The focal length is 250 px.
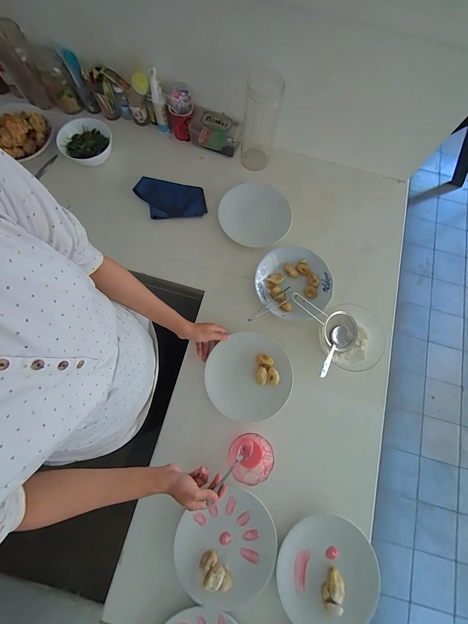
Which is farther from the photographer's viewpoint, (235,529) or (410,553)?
(410,553)

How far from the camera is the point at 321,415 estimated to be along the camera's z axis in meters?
0.610

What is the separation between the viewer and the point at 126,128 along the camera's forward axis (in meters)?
0.763

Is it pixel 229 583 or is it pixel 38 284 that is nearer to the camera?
pixel 38 284

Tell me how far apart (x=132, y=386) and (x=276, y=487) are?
440 millimetres

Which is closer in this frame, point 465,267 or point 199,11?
point 199,11

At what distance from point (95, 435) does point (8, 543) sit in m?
1.184

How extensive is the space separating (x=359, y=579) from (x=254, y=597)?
0.209 metres

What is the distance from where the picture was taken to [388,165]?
73.9 cm

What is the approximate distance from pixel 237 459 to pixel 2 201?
1.779 feet

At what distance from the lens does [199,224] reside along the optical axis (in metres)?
0.689

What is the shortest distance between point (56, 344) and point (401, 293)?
1671 millimetres

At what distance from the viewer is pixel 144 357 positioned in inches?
17.95

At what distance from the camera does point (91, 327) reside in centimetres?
30.5

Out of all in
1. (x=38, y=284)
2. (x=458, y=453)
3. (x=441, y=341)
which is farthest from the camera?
(x=441, y=341)

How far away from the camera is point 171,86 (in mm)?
655

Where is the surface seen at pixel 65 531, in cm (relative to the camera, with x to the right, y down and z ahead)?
(-70.7, 92.0, 104.6)

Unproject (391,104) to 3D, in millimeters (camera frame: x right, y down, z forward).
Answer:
(387, -509, 611)

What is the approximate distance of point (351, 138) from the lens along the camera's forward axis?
0.712 m

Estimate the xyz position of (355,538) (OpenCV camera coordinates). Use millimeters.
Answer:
(247, 462, 508)

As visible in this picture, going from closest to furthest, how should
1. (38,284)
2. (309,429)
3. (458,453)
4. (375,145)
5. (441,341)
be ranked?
(38,284) → (309,429) → (375,145) → (458,453) → (441,341)

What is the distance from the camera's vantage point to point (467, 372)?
1377mm

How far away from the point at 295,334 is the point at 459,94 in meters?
0.637
